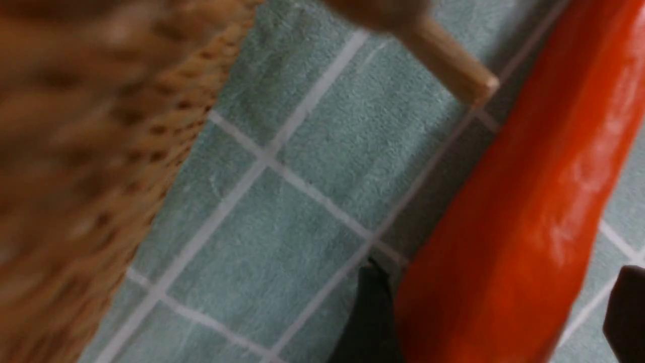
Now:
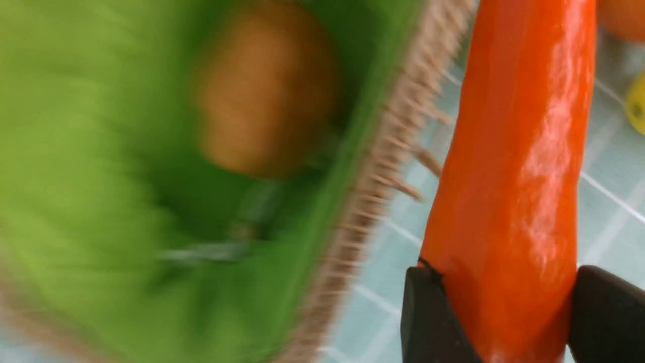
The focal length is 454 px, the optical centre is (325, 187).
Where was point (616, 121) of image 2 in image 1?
out of view
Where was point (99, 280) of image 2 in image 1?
out of view
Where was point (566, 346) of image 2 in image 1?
on the gripper
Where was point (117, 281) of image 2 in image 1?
out of view
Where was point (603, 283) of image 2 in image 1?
on the gripper
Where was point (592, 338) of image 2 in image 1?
on the gripper
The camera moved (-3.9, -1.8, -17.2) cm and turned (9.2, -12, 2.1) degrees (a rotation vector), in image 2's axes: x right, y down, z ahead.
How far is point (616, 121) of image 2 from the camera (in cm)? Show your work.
Match in image 1: out of view, so can't triangulate
Depth ≈ 27.8 cm
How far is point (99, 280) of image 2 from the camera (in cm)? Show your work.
Match in image 1: out of view, so can't triangulate
Depth ≈ 21.5 cm
